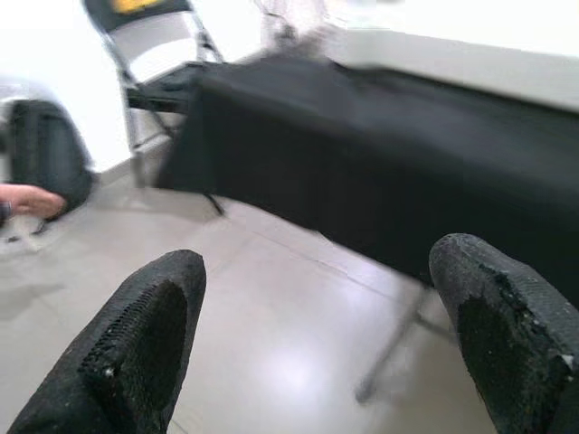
Q: How far into the scene is point (456, 239), counting from the camera? In millimeters, please. Tell me briefly.
A: 92mm or so.
Q: Let me know the depth of point (406, 121). In millimeters, please. Tell me briefly.
A: About 296mm.
Q: What's the additional depth of point (286, 133) compared with point (107, 303)? In millimeters, please. Tell me briefly.
A: About 260mm further away.
